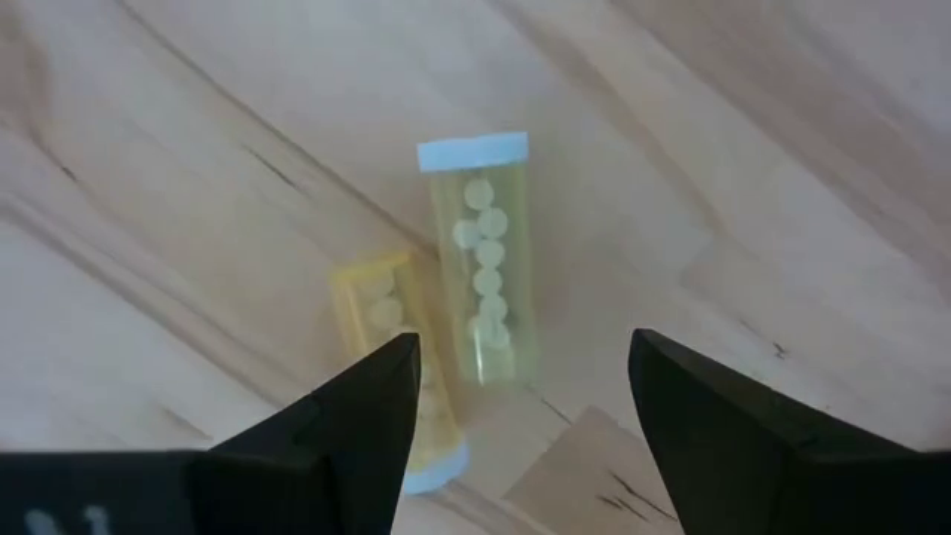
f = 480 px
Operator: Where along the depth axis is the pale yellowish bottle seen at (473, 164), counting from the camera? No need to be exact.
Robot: 5 in
